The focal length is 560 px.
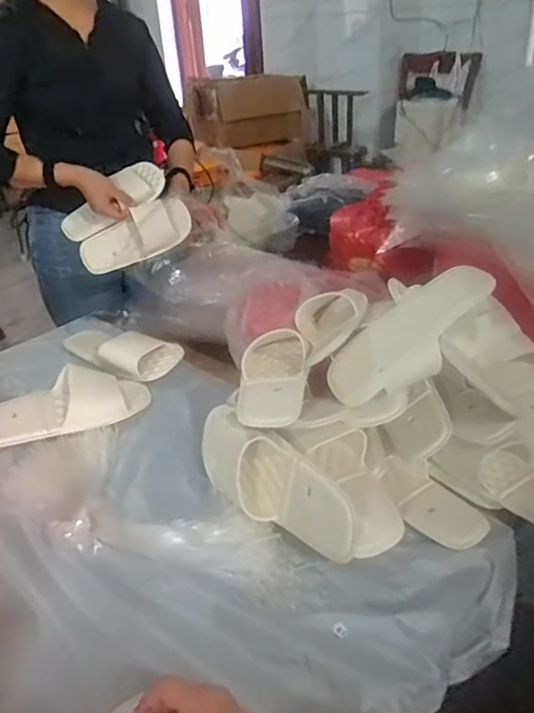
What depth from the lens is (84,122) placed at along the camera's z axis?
1.213 m

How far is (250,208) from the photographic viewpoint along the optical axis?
164.8cm

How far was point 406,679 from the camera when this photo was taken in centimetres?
53.8

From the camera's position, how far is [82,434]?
0.864 metres

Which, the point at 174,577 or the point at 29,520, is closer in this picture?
the point at 174,577

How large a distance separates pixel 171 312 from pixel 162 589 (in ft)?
2.158

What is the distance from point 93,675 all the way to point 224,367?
1.953ft

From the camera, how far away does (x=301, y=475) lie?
2.107ft

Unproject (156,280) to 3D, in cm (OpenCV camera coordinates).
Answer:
(-23.0, -15.9, 115.5)

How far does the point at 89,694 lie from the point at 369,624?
28.2cm

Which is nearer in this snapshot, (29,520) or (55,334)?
(29,520)

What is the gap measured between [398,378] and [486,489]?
7.15 inches

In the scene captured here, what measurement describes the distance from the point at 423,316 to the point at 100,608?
50.6 cm

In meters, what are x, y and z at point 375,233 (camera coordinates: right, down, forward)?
(0.249, -0.281, 1.273)

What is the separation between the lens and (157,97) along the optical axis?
131.0 cm

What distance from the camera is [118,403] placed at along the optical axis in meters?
0.910

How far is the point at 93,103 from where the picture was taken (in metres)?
1.214

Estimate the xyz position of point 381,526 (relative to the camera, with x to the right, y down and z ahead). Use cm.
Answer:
(12.8, 18.9, 62.6)

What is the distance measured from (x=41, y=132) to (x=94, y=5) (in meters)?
0.291

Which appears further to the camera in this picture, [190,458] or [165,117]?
[165,117]

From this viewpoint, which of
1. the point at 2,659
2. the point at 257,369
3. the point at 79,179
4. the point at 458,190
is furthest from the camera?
the point at 79,179

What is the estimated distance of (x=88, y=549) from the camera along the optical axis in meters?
0.675

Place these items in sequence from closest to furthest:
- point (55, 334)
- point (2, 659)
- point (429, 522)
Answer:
point (2, 659)
point (429, 522)
point (55, 334)
